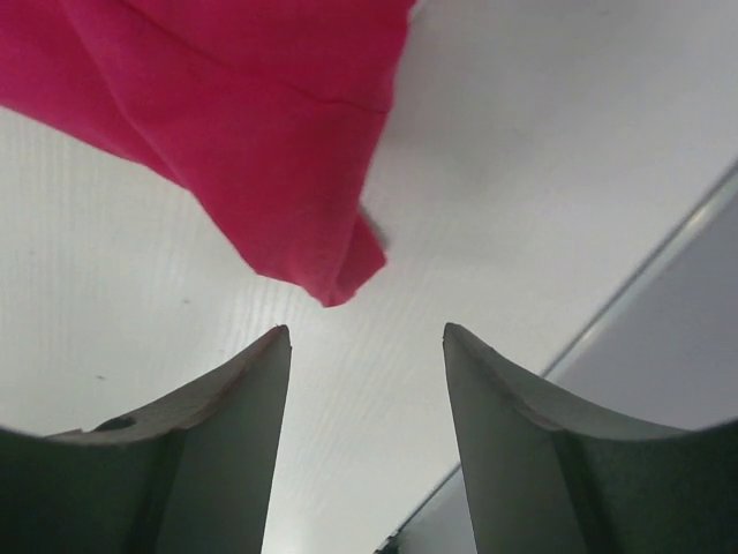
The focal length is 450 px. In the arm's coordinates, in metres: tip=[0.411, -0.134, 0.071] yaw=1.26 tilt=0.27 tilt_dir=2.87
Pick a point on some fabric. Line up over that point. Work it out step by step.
Fabric: pixel (255, 103)
Spot straight below the gripper: (368, 238)
Gap right in the picture ~ -0.041 m
Gap up in the picture ~ 0.058 m
Picture right, in the arm's axes = (cos(yaw), sin(yaw)) = (cos(1.26), sin(1.26)) = (0.306, 0.952)
Picture up, in the arm's axes = (-sin(yaw), cos(yaw)) = (-0.952, 0.306)
Move = gap right * picture right + gap up * picture up = -0.041 * (0.306, 0.952) + 0.058 * (-0.952, 0.306) = (-0.068, -0.021) m
New position = tip + move = (0.411, -0.134) + (-0.068, -0.021) = (0.343, -0.155) m
Length of the move = sqrt((-0.068)**2 + (-0.021)**2) = 0.071 m
Lined up before moving (within 0.02 m)? 0.071 >= 0.02, so no
